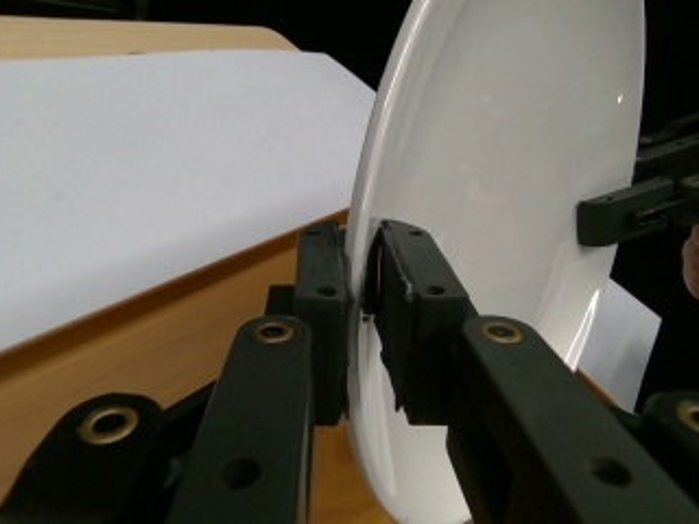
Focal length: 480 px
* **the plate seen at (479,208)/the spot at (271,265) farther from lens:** the spot at (271,265)
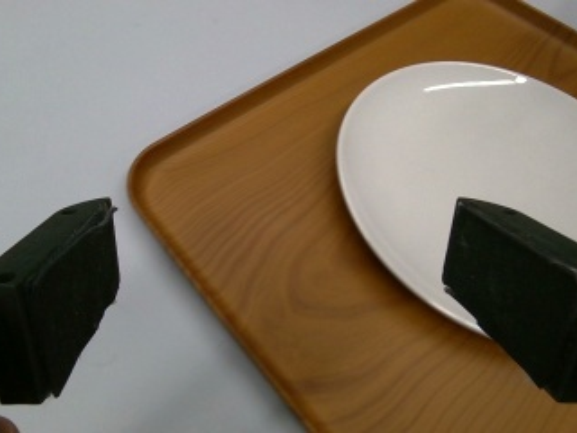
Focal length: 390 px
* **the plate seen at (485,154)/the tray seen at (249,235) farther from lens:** the plate
